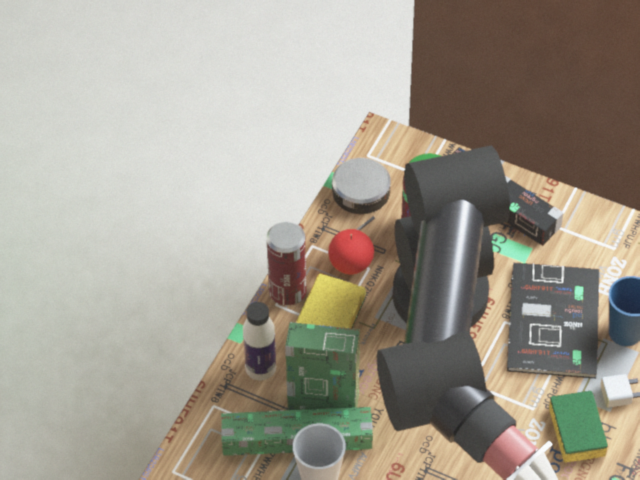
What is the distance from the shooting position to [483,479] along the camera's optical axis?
265.7cm

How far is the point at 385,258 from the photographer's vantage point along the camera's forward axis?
2.874 metres

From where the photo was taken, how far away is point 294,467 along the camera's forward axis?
266.9 centimetres

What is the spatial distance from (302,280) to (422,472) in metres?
0.324

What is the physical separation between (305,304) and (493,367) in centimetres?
27.4

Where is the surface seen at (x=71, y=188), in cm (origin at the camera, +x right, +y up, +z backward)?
(-47.4, 9.8, -383.7)

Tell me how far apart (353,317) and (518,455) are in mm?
465

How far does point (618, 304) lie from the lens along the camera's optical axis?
9.110 feet

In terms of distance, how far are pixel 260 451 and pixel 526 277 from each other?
1.526 ft

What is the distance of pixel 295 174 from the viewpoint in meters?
3.853

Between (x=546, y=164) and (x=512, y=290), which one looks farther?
(x=546, y=164)

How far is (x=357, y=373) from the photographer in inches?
104.31

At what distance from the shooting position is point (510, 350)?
276.5 centimetres

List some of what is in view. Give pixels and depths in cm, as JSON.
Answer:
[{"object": "cup", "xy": [319, 452], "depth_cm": 265.4}, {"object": "box", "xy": [322, 366], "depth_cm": 261.5}]

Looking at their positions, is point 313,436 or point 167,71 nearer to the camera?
point 313,436

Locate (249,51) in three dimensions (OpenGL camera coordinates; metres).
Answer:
(-0.142, 0.379, -4.043)

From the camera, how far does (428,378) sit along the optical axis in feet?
7.908

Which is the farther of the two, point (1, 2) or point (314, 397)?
point (1, 2)
